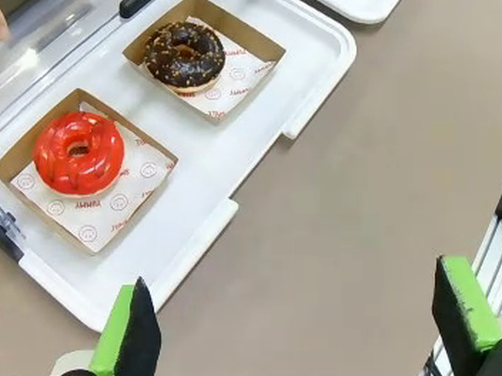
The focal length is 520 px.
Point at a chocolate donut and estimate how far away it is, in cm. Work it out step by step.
Position in the image: (186, 57)
Endpoints: (150, 38), (220, 73)
Size in the image = sqrt((220 - 150)^2 + (73 - 38)^2) = 78 px
True size: about 9.0 cm
Distance = focal length * true size / size in the image = 520 * 9.0 / 78 = 60.0 cm
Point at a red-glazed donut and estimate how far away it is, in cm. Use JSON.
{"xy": [79, 154], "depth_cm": 49.7}
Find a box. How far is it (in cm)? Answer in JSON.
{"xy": [17, 158], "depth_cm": 49.3}
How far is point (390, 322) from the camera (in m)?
0.48
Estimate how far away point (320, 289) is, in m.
0.49
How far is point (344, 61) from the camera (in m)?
0.61
